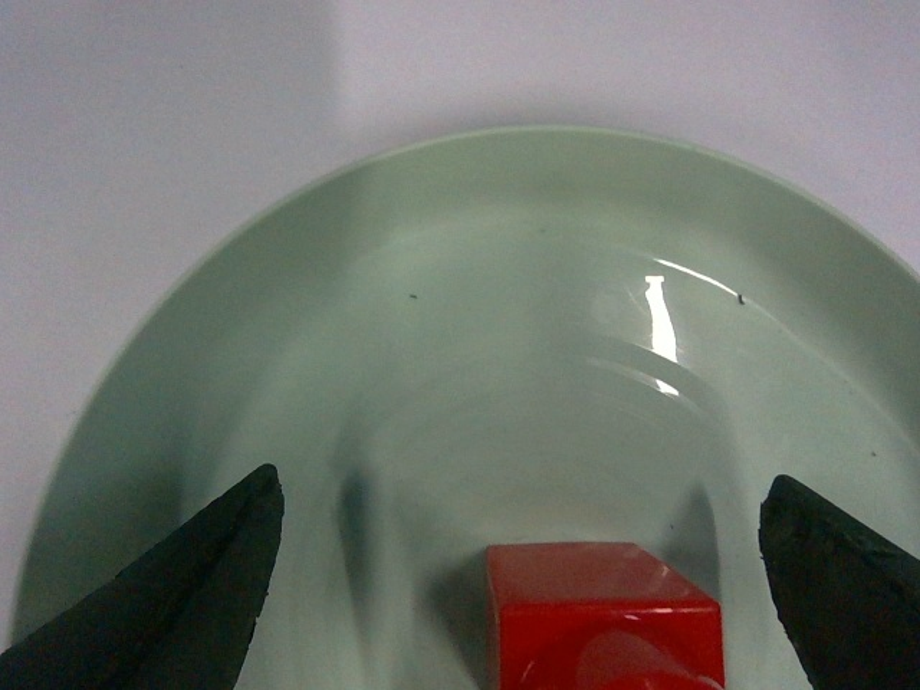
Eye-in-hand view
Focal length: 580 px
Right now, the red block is 0.026 m from the gripper tips.
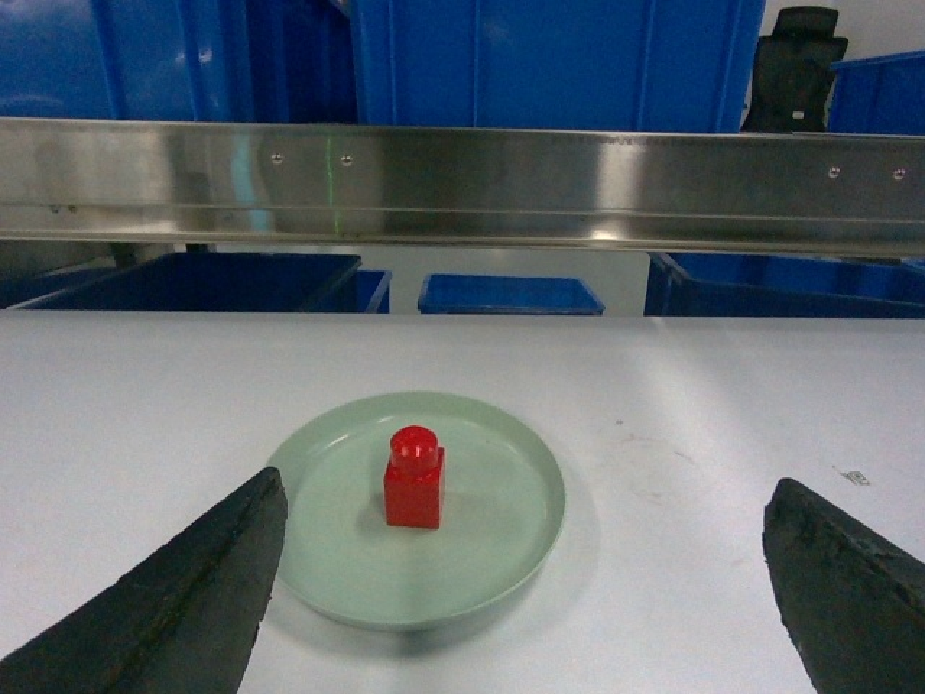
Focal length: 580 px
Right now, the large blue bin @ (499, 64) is 0.431 m from the gripper tips.
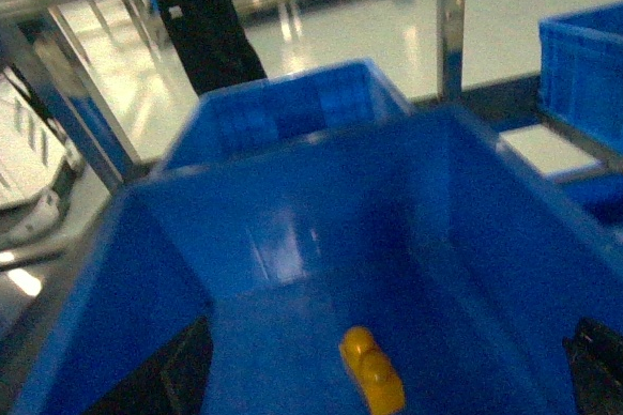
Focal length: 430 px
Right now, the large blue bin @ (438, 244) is 0.436 m from the gripper tips.
